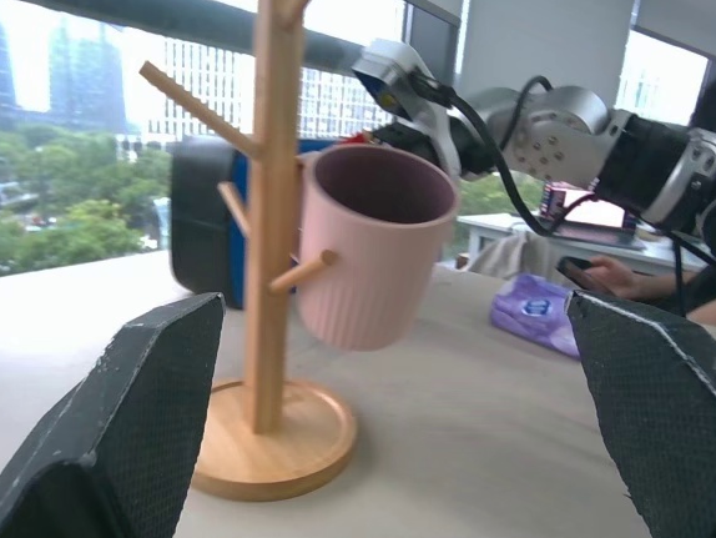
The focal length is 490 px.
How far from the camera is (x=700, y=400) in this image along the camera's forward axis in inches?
2.52

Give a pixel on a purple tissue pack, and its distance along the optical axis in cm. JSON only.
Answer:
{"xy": [534, 318], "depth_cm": 54.2}

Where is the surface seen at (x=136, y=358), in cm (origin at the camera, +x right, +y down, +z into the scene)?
(-3.0, 1.2, 6.6)

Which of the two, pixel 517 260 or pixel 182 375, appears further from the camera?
pixel 517 260

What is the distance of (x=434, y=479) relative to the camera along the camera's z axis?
0.30 m

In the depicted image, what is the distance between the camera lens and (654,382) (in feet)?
0.23

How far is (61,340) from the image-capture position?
449mm

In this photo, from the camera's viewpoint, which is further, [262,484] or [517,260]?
[517,260]

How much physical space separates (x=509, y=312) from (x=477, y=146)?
24.8 centimetres

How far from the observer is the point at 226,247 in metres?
0.53

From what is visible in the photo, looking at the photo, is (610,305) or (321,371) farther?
(321,371)

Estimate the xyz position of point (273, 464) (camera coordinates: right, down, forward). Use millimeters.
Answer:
(-50, 116, 287)

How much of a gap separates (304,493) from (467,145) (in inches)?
10.59

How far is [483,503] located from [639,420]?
242mm

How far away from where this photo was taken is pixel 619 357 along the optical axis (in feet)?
0.26

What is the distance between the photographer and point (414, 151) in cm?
36.3

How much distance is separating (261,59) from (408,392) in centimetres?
27.9

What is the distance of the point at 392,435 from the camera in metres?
0.35
